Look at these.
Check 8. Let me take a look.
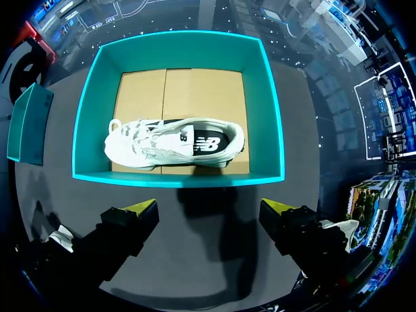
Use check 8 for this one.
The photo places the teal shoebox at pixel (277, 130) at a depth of 21.4 centimeters.
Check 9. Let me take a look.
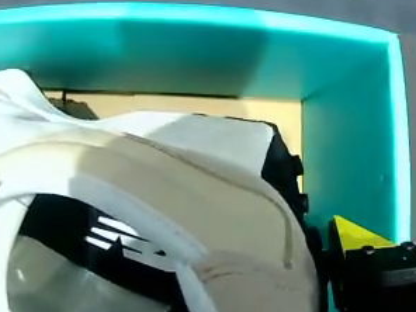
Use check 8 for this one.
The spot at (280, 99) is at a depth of 36.9 centimeters.
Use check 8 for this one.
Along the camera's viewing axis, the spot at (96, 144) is 24.7 centimeters out.
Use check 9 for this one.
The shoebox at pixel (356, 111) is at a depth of 14.9 centimeters.
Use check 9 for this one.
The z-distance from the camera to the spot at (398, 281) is 6.3 centimeters.
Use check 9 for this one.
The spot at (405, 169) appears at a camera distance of 11.3 centimeters.
